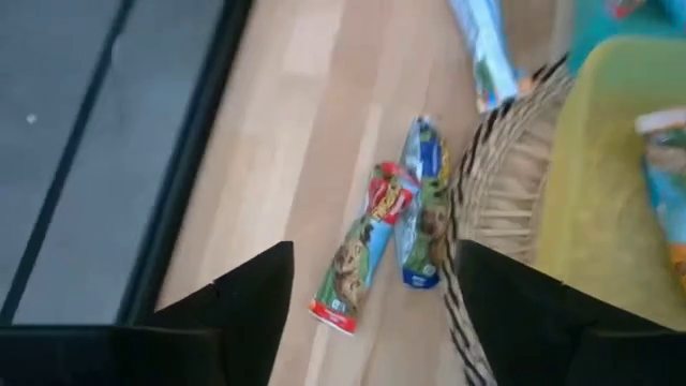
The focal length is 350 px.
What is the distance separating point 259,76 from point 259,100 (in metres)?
0.03

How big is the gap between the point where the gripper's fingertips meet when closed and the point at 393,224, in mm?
162

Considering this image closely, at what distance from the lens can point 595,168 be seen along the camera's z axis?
25.3cm

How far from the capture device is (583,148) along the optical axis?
0.26 m

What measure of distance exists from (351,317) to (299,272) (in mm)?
59

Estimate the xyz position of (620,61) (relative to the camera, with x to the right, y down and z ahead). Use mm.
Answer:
(174, -86, 217)

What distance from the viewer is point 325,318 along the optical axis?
0.27m

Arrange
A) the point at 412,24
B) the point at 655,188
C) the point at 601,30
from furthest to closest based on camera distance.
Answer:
the point at 412,24 → the point at 601,30 → the point at 655,188

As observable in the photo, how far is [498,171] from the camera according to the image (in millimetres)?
271

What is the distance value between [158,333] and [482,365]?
0.818 ft

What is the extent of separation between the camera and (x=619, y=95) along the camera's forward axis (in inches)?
9.52

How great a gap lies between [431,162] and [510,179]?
0.210ft

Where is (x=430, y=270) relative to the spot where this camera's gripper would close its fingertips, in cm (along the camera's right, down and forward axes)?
(5.1, 3.4, 14.0)

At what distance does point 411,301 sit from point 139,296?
0.760ft

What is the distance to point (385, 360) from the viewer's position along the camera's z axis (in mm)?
258

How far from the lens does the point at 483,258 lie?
0.09 meters

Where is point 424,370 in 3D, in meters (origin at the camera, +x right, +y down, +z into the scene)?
(0.057, 0.126, 0.250)

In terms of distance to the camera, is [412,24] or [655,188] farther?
[412,24]

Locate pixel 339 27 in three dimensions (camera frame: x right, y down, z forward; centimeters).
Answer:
(-0.7, -16.7, 34.1)

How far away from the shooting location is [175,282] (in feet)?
1.01

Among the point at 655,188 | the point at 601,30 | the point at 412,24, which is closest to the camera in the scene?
the point at 655,188

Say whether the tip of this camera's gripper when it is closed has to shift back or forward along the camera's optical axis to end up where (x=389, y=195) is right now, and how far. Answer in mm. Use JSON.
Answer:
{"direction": "forward", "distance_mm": 155}

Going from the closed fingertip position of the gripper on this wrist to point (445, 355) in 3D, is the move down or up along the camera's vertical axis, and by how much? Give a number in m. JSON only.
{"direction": "down", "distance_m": 0.096}

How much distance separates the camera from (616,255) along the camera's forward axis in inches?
9.31

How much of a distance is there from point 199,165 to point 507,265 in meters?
0.31

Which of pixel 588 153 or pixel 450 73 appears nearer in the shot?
pixel 588 153

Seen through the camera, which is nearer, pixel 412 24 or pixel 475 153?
pixel 475 153
